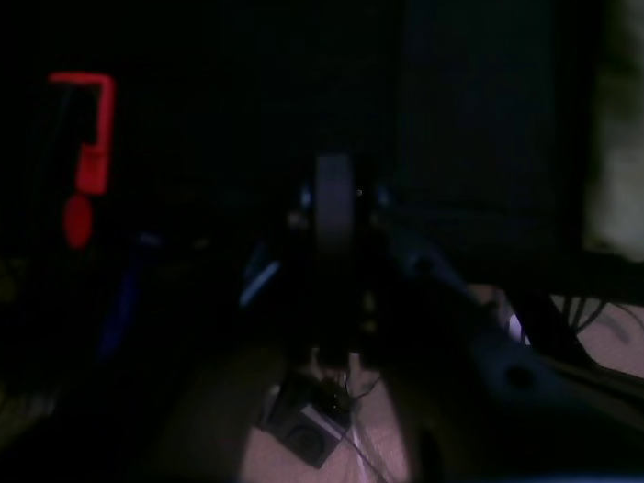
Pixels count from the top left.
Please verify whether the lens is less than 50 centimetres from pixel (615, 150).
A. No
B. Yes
B. Yes
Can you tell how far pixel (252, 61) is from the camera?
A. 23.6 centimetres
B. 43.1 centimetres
A. 23.6 centimetres
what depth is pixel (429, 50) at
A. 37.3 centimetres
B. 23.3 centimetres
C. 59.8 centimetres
B. 23.3 centimetres
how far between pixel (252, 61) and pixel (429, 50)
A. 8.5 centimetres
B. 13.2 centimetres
A. 8.5 centimetres
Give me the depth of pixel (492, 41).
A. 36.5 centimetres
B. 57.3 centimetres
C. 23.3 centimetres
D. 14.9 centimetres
C. 23.3 centimetres
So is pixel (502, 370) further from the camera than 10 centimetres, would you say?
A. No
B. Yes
A. No
